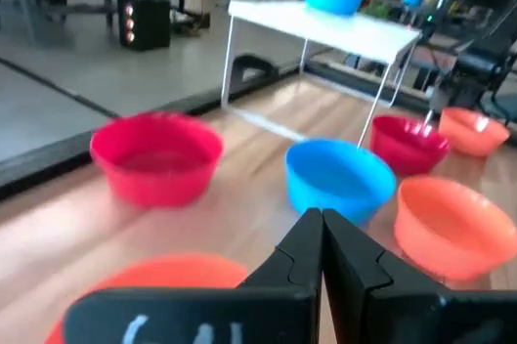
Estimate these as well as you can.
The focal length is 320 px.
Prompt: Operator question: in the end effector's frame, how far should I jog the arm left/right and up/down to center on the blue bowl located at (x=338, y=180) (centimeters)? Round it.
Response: It's 4 centimeters to the right and 9 centimeters down.

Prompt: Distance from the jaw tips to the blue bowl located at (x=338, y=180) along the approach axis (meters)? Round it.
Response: 0.26 meters from the fingertips.

